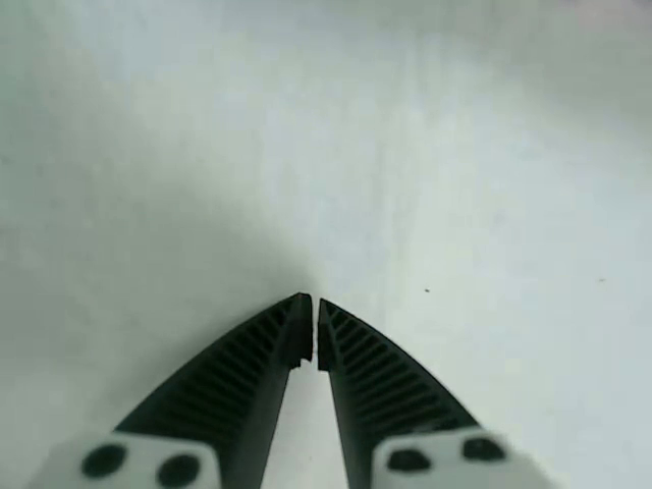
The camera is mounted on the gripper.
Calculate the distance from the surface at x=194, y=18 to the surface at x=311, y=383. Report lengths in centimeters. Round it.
10 cm
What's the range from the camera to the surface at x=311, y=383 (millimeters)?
127 mm
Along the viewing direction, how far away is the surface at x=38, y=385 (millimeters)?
115 mm
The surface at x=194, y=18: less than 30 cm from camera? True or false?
True
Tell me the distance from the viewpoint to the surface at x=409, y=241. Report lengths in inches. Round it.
5 in
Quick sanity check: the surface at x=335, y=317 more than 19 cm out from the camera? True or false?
False
